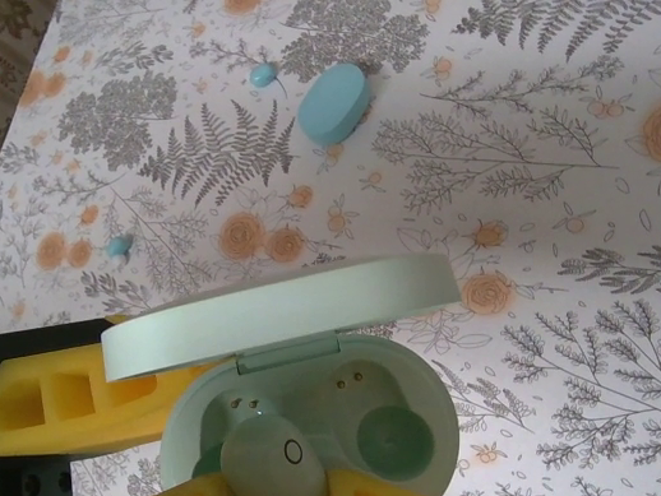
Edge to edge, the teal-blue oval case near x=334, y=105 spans 6.0cm.
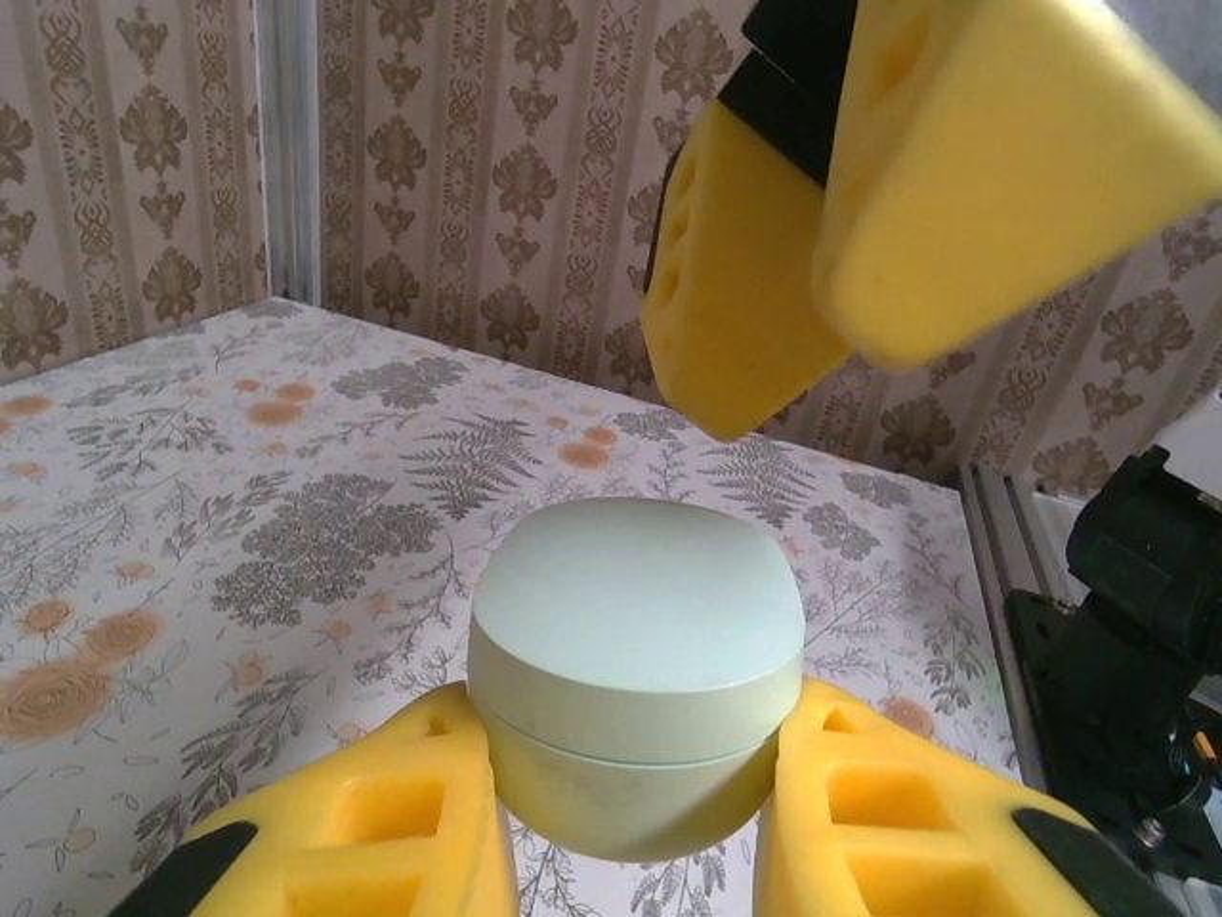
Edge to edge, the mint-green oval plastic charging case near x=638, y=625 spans 3.5cm.
